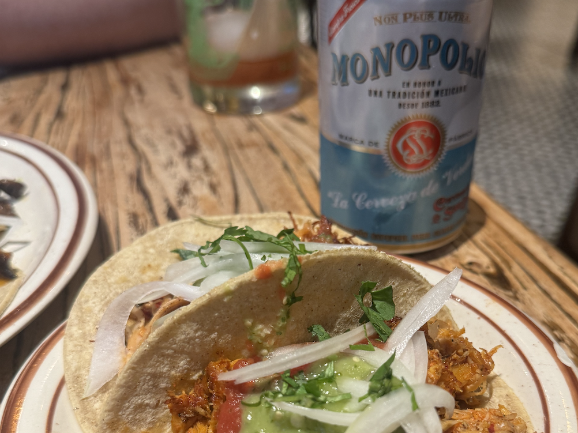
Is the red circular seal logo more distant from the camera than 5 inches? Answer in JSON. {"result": true}
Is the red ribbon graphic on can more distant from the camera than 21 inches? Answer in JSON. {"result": false}
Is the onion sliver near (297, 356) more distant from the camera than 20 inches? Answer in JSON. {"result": false}
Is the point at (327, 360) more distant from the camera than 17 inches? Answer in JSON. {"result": false}
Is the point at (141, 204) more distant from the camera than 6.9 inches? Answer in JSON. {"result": true}
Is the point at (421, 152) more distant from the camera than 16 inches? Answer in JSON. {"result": false}
